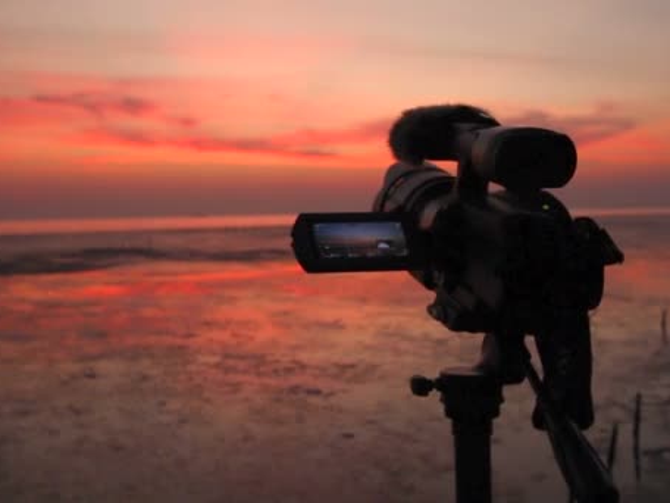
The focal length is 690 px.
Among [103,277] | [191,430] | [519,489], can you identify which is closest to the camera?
[519,489]

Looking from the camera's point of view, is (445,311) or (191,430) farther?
(191,430)

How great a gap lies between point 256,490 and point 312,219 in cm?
682

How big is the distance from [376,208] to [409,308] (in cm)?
1831

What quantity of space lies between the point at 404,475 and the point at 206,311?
43.0 feet

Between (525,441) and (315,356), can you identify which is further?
(315,356)

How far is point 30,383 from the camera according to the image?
1166 centimetres

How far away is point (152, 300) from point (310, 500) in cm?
1638

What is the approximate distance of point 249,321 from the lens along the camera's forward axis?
715 inches

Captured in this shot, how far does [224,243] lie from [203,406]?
154 feet

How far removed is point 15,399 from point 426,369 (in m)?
6.80

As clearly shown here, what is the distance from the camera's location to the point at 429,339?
15033mm

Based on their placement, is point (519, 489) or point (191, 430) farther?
point (191, 430)

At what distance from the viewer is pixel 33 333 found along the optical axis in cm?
1628

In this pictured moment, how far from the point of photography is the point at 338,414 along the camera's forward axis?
9.91 metres

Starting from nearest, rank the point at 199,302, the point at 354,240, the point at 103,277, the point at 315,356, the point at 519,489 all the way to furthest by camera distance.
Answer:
the point at 354,240 → the point at 519,489 → the point at 315,356 → the point at 199,302 → the point at 103,277

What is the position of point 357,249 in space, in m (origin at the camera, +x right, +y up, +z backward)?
(0.04, 0.00, -1.35)

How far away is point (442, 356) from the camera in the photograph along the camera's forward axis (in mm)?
13205

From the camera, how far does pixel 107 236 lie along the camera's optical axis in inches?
2618

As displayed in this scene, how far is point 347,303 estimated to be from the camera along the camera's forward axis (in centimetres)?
2131

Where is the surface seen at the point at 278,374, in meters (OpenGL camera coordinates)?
(-1.01, -2.19, -12.27)

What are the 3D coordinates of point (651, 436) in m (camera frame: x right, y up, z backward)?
(4.04, -2.35, -8.71)

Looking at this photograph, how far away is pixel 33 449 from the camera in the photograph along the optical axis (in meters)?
8.57
